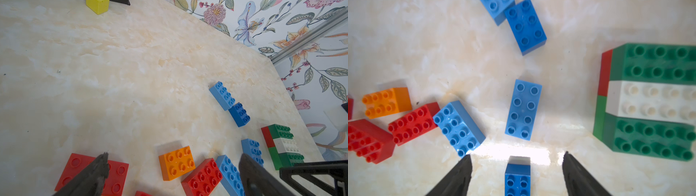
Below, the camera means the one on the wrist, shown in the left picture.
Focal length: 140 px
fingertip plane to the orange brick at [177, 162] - 63 millimeters
